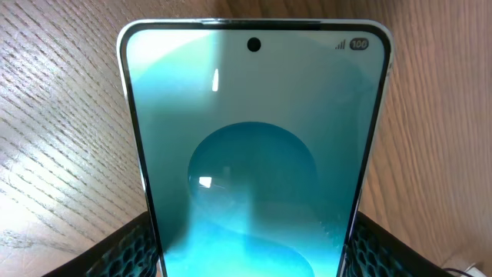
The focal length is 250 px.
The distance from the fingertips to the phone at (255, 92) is 2.1 in.
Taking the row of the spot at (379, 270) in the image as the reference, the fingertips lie above it.
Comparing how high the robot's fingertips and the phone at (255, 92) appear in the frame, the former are lower.
